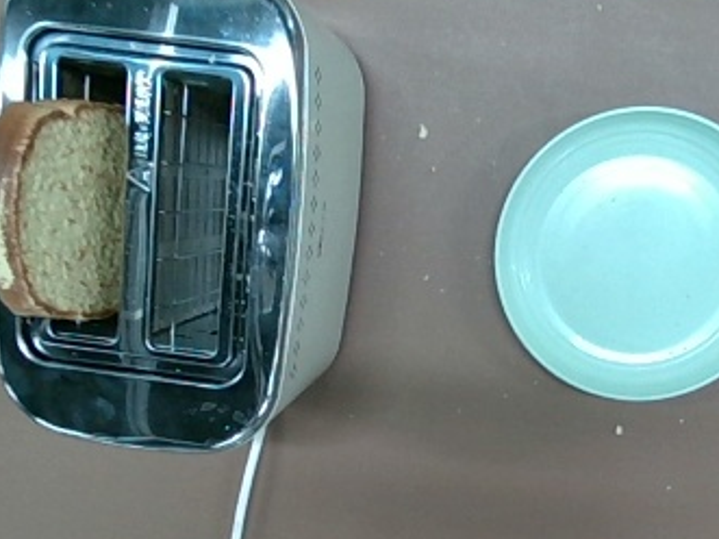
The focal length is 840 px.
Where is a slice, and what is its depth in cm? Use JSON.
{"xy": [55, 153], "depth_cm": 38.7}
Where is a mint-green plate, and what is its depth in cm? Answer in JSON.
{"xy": [644, 235], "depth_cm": 58.2}
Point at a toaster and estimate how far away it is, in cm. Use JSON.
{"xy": [240, 90], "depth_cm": 40.3}
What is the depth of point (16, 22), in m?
0.400
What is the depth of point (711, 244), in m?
0.580
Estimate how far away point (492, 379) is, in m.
0.613
